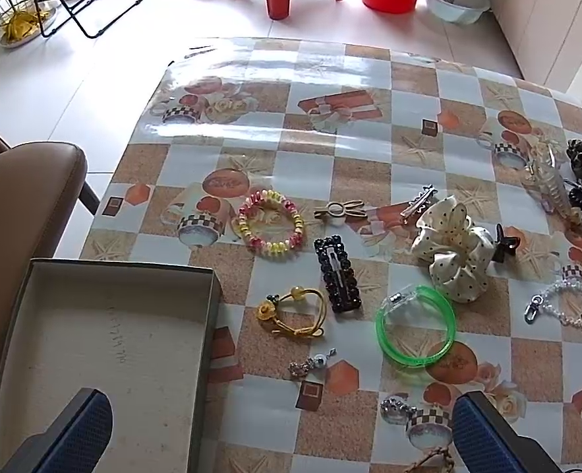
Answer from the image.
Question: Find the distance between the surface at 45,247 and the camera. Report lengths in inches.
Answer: 23.5 in.

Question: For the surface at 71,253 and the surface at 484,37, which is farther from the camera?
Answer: The surface at 484,37.

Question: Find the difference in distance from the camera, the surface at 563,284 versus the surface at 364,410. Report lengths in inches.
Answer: 2.0 in.

